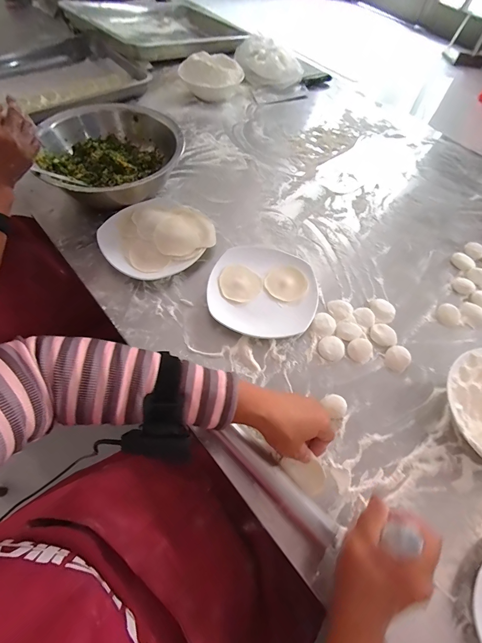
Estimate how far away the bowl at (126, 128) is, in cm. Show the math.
Endpoints: (32, 166), (176, 165)
True size ≈ 28.5 cm
Apparent size = √((176 - 32)² + (166 - 165)²) = 144 px
Focal length ≈ 310 px
Depth = focal length · true size / apparent size = 310 · 28.5 / 144 = 61.4 cm
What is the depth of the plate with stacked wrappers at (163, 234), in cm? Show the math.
Endpoints: (96, 239), (216, 239)
True size ≈ 21.7 cm
Apparent size = 216 - 96 = 120 px
Depth = focal length · true size / apparent size = 310 · 21.7 / 120 = 56.1 cm
